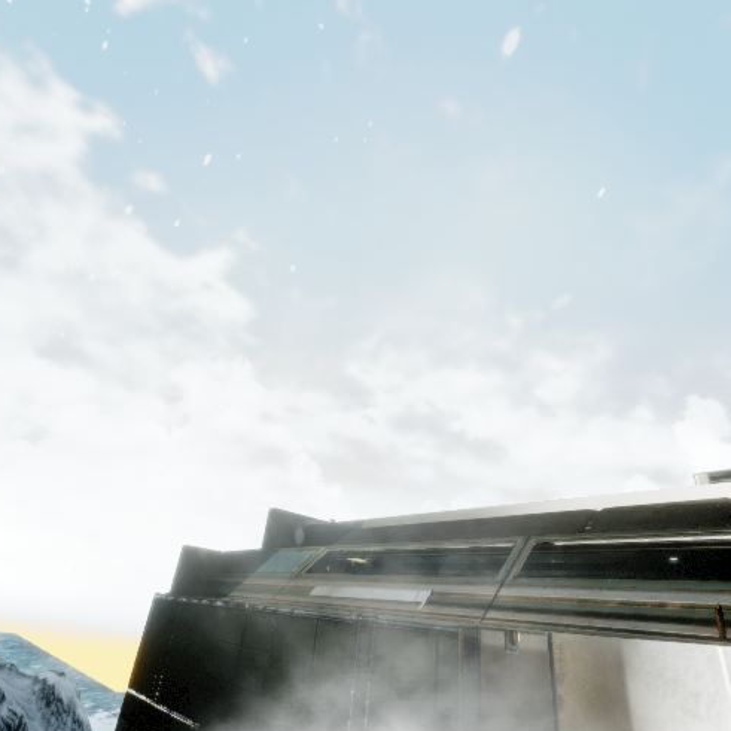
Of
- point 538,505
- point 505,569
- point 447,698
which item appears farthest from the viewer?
point 538,505

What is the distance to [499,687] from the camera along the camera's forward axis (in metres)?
3.99

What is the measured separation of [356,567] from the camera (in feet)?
40.4

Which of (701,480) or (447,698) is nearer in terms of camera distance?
(447,698)

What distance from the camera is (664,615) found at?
11.5ft

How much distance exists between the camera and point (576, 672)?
10.5 ft

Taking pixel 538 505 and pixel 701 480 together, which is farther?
pixel 701 480

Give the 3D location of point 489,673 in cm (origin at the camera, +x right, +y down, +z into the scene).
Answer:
(103, 259, 410)

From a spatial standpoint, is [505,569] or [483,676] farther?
[505,569]

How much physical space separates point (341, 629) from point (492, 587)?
5.54 feet

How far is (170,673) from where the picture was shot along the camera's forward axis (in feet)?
24.7

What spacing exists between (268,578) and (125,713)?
3.49 metres

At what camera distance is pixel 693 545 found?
4706mm

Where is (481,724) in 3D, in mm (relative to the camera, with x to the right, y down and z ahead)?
(942, 2931, 3998)

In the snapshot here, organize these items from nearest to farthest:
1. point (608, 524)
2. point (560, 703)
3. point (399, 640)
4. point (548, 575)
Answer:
point (560, 703), point (399, 640), point (608, 524), point (548, 575)

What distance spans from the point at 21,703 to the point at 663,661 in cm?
1478

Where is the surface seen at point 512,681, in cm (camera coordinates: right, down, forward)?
(117, 253, 391)

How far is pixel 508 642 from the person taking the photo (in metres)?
4.06

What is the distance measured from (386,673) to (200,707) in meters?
3.61

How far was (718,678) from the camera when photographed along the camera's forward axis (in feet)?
7.97

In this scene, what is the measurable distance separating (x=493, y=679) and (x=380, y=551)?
3.57m

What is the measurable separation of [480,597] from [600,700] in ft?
5.74

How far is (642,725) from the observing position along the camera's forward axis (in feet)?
8.92
